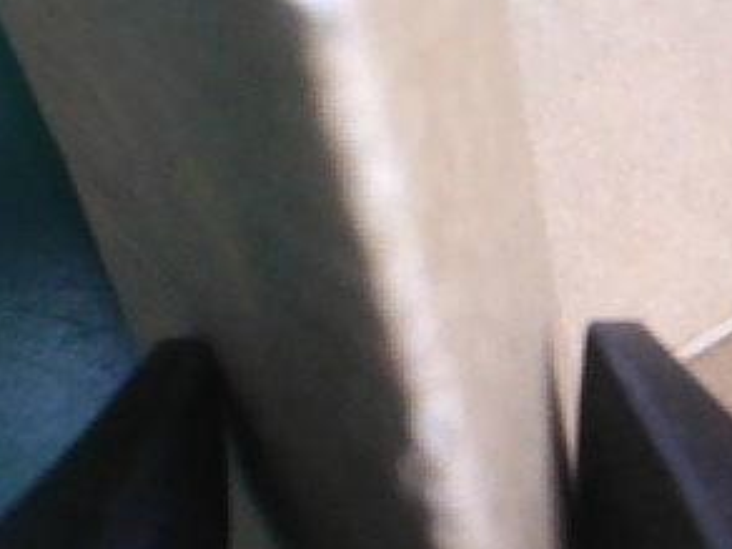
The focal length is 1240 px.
From where the picture was taken, the point at 344,460 is about 9.9 cm away.
Of the point at 730,319 and the point at 246,372, the one in front from the camera's view is the point at 246,372.
The z-distance from the camera to the point at 582,307 is 24.7 cm.
Measured point to point, the point at 665,547 and the point at 241,377 are 4.0 cm apart.
